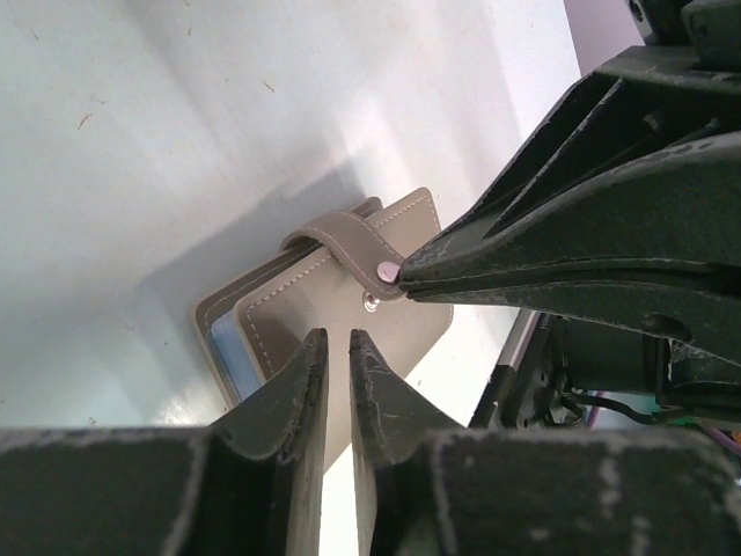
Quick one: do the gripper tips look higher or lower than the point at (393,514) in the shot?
Higher.

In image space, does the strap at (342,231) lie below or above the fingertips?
Above.

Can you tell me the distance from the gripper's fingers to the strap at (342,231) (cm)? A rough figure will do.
4 centimetres.

